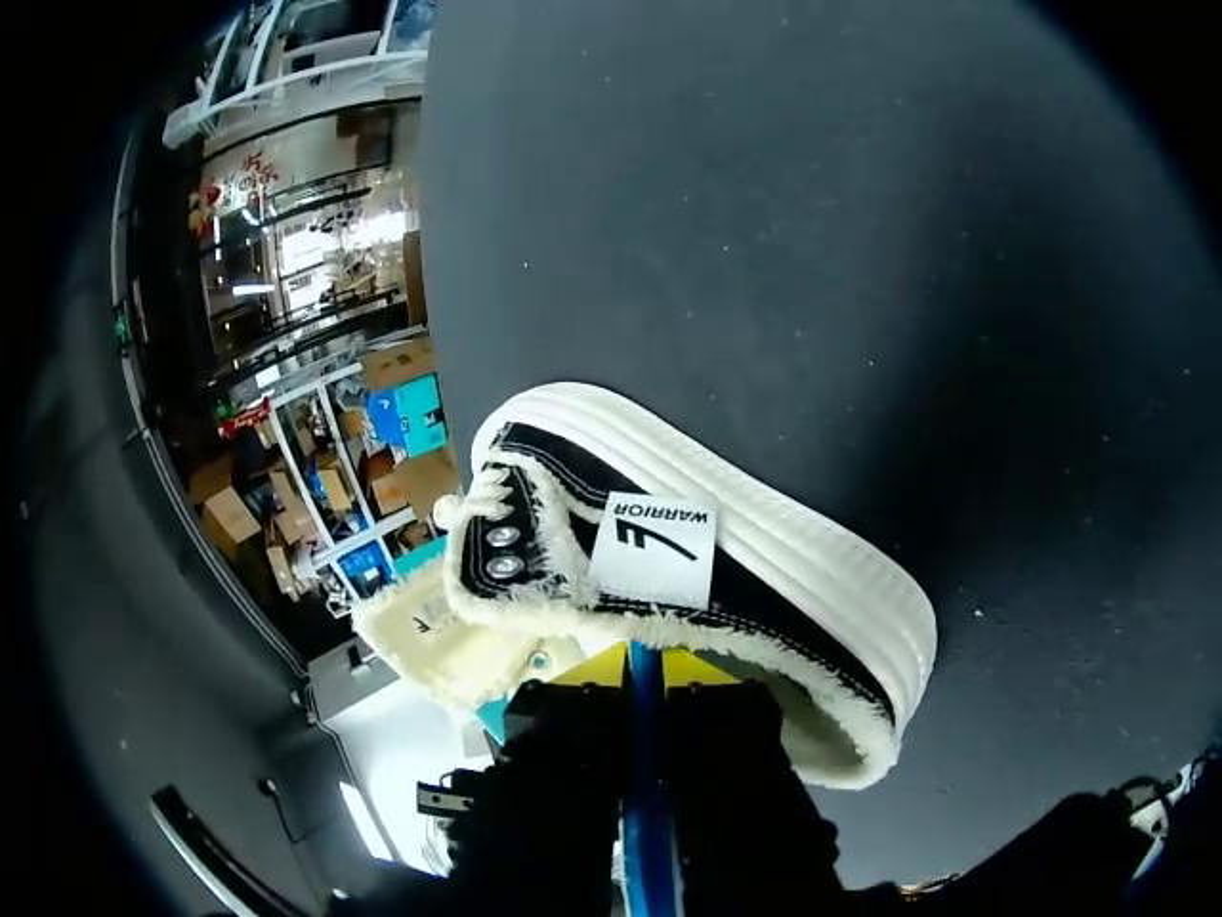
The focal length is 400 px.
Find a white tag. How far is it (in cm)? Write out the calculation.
Pixel: (655, 545)
Edge pixels: (596, 539), (713, 557)
Apparent size = √((713 − 596)² + (557 − 539)²) = 118 px
Physical size ≈ 3.2 cm
Distance from the camera = focal length × physical size ÷ apparent size = 400 × 3.2 ÷ 118 = 10.8 cm
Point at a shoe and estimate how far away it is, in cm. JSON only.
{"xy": [812, 612], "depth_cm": 8.9}
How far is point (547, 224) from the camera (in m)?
0.167
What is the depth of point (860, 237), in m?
0.076
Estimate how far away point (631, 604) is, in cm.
9.4
